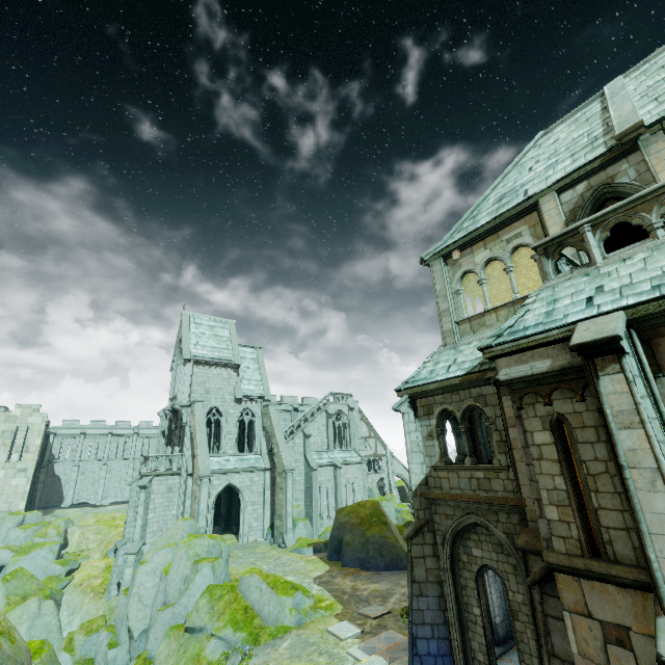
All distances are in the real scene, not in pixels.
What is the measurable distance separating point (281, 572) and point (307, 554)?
12.3ft

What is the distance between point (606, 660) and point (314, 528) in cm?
3041

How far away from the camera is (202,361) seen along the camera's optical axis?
31.3 metres

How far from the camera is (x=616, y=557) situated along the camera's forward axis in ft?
18.7

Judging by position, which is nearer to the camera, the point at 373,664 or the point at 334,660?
the point at 373,664

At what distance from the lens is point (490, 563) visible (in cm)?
960

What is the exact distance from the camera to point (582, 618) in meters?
5.89

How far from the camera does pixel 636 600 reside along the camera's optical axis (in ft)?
17.7

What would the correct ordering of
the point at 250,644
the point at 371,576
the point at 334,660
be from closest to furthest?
the point at 334,660 → the point at 250,644 → the point at 371,576

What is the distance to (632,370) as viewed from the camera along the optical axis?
5.40 m

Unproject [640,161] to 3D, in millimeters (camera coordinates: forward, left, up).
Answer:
(8875, -8223, 4562)

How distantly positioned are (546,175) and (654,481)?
35.8 feet

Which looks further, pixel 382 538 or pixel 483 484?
pixel 382 538

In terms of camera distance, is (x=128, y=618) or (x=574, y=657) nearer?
(x=574, y=657)

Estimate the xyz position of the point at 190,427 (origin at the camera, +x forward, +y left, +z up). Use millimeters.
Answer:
(28625, 12210, -8185)

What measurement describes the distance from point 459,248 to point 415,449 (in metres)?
7.88

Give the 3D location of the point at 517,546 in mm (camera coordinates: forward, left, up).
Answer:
(8250, -4602, -5298)

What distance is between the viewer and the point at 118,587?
25.5 metres

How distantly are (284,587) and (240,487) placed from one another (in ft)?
51.2

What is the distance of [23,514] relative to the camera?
3616 centimetres

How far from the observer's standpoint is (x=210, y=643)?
14188 millimetres

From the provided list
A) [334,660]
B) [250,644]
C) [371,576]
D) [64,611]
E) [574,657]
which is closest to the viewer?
[574,657]

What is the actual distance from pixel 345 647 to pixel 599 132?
20.0m
